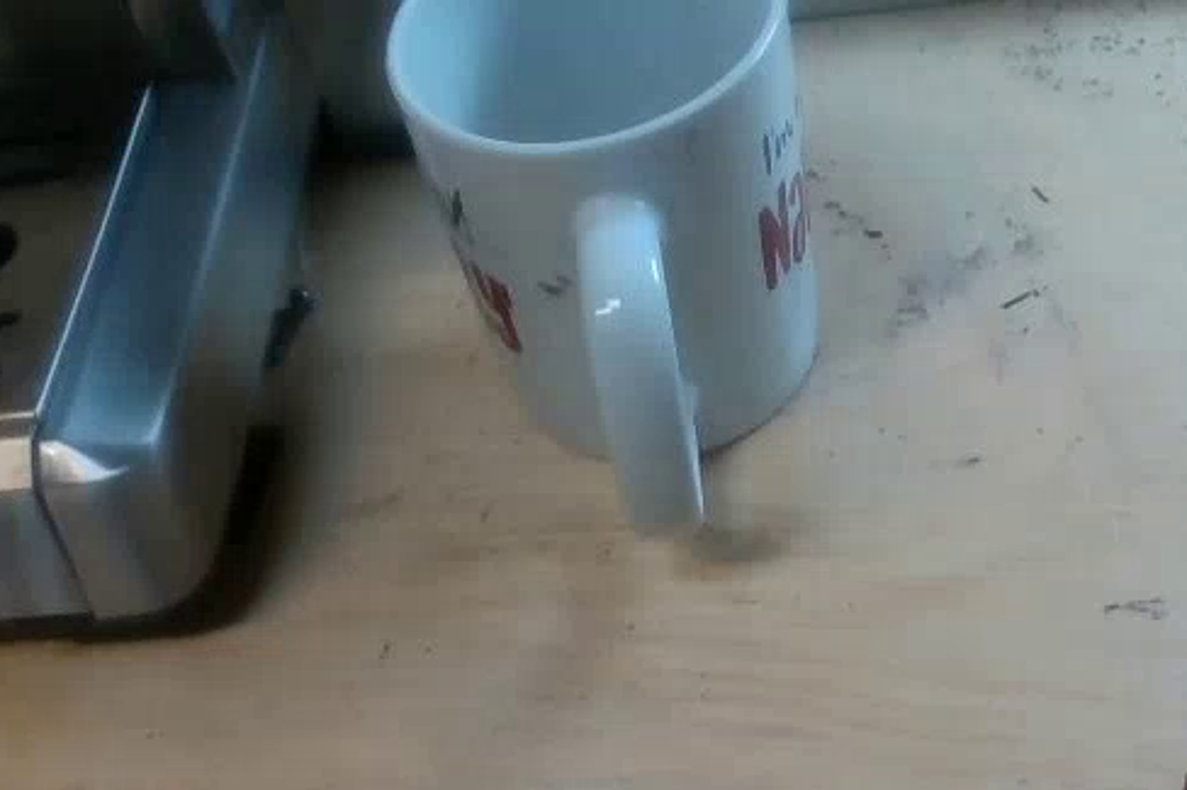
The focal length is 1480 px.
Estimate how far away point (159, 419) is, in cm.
31.7
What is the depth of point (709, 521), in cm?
34.4
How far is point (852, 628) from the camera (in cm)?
32.2
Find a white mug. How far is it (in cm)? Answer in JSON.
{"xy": [628, 219], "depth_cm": 28.3}
